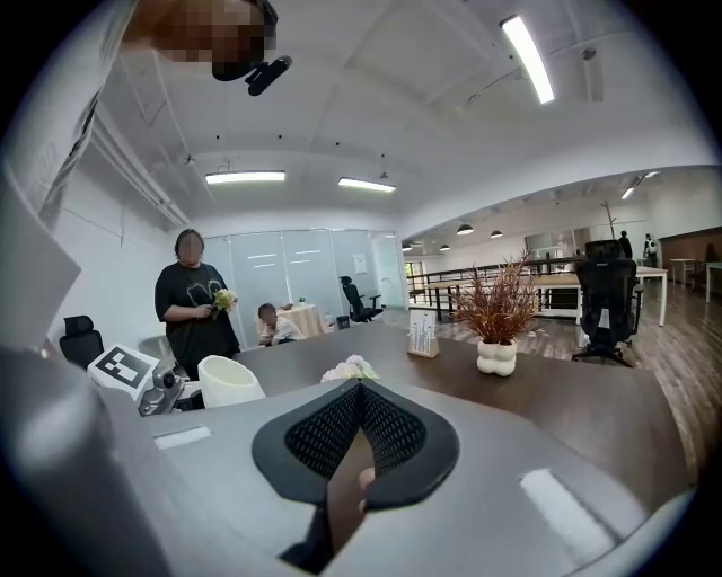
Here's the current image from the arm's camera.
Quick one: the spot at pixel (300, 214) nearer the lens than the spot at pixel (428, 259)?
yep
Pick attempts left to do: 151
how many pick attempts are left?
151 pick attempts
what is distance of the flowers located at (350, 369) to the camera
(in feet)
approx. 1.0 feet
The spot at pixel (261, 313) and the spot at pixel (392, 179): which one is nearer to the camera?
the spot at pixel (261, 313)
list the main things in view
Gripper, table, dried plant, white pots, small sign, flowers, office chairs, people, ceiling lights
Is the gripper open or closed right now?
It's open at the near end, with the fingertips meeting at the far end.
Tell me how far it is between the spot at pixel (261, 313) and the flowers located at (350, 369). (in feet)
approx. 6.8 feet
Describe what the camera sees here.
A fisheye view past a black gripper shows a dark table with a potted dried plant and a small sign in a bright office, with people and office chairs in the background.
